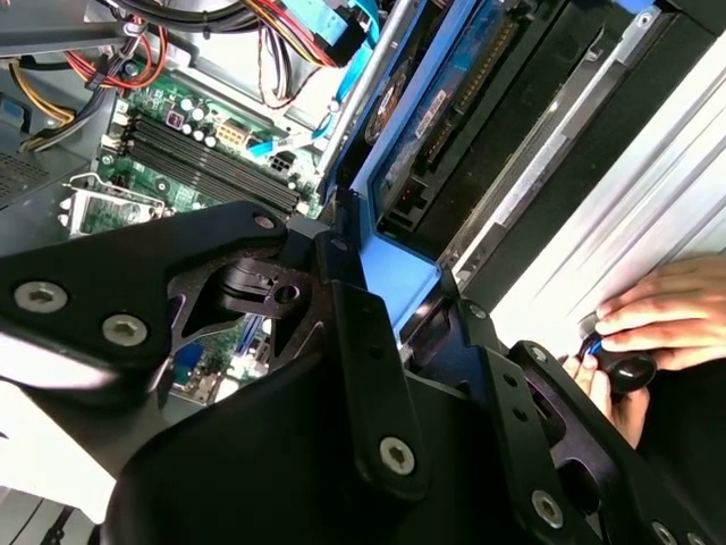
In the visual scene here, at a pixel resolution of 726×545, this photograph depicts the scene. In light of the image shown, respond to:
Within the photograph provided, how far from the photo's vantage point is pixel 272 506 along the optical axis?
5.7 centimetres

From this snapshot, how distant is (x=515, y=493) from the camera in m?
0.07

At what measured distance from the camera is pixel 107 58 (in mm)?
275

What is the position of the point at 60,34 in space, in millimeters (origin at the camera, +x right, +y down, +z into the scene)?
(-153, -120, 227)

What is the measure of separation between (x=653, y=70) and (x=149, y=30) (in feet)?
0.97

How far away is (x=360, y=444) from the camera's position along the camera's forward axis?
63 millimetres

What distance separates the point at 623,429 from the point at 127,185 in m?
0.49

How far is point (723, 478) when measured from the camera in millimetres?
436

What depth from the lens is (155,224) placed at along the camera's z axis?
0.09 metres

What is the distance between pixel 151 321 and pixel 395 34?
15.8cm

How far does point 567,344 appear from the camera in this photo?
0.44 meters

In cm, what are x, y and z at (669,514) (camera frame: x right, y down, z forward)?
(5.9, 4.7, 8.5)

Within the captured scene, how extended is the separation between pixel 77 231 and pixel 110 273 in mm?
331

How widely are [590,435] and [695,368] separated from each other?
46.9cm

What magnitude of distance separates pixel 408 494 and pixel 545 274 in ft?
1.24

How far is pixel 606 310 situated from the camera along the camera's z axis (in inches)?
15.98

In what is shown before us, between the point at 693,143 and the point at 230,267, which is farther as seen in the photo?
the point at 693,143

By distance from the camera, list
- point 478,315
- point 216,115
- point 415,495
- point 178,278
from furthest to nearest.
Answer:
point 216,115, point 478,315, point 178,278, point 415,495

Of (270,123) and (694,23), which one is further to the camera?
(270,123)

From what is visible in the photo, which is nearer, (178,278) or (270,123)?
(178,278)

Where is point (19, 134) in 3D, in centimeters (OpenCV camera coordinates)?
(-25.8, -10.3, 33.6)

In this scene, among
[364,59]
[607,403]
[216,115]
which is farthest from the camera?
[607,403]

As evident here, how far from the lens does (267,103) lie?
0.32m
